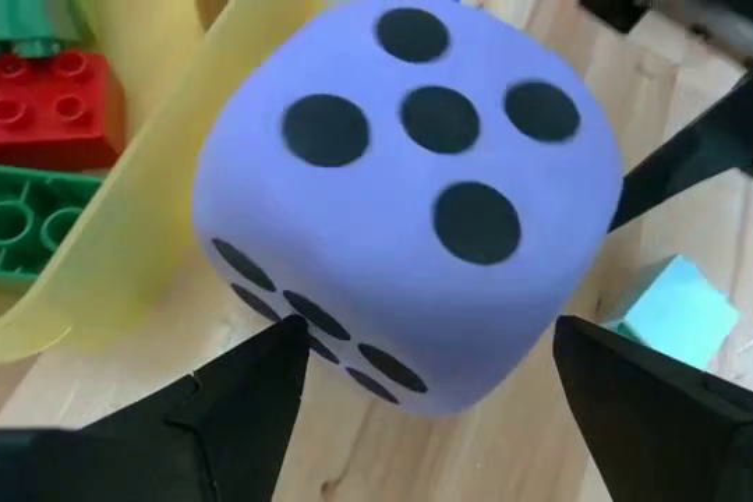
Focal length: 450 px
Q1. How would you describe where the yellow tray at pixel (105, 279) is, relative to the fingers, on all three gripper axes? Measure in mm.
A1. 81 millimeters to the left, 12 millimeters up and 4 millimeters forward in the hand's frame.

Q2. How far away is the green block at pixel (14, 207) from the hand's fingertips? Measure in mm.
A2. Roughly 123 millimeters.

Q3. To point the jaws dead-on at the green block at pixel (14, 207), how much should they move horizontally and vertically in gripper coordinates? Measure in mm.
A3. In the gripper's own frame, pointing the fingers straight at the green block at pixel (14, 207) calls for a shift of 118 millimeters to the left and 25 millimeters up.

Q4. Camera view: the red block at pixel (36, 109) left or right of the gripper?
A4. It's left for the red block at pixel (36, 109).

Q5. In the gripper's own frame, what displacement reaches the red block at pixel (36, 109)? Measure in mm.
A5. Using the gripper's own axes, the move from the fingertips to the red block at pixel (36, 109) is 121 millimeters to the left, 51 millimeters up and 47 millimeters forward.

